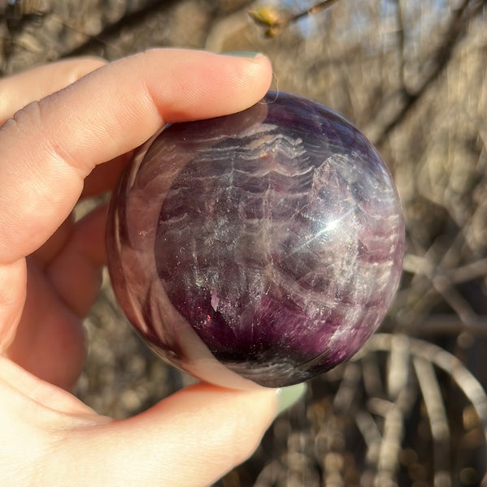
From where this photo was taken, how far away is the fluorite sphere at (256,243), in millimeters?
The distance from the camera to the fluorite sphere at (256,243) is 173 mm.

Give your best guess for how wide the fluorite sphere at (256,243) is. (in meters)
To fit around the fluorite sphere at (256,243), the fingers should spread 0.064 m.

